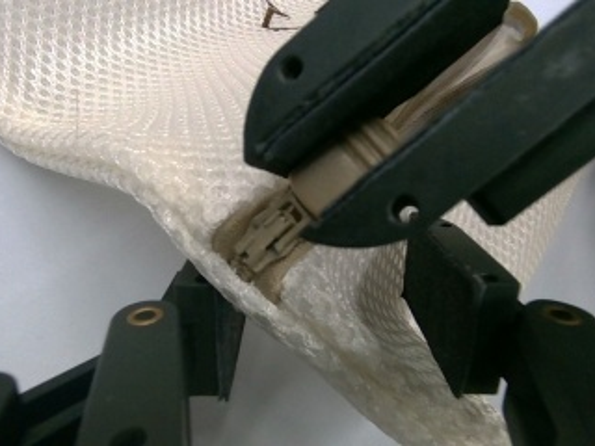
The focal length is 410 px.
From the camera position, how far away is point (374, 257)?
10.9 centimetres

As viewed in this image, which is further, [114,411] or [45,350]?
[45,350]

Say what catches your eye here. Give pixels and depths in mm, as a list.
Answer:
- zipper slider (268,242): 69 mm

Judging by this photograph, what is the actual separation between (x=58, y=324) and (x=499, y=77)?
0.104m

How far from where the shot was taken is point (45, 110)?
0.318 ft

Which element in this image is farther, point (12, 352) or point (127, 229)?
point (127, 229)

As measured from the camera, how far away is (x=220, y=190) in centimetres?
8.3

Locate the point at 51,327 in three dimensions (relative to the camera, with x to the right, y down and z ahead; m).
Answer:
(-0.059, 0.025, 0.095)

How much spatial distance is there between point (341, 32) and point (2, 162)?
0.108 meters

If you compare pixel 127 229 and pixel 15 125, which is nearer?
pixel 15 125

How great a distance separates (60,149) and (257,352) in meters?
0.071

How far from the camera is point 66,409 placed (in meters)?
0.054

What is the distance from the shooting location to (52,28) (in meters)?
0.102

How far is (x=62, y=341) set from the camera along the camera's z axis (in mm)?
95

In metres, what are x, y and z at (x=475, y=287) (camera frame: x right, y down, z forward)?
(0.030, 0.011, 0.068)

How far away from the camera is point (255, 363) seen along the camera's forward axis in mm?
110

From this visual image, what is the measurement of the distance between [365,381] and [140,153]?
0.063 metres

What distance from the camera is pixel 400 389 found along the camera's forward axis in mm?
83
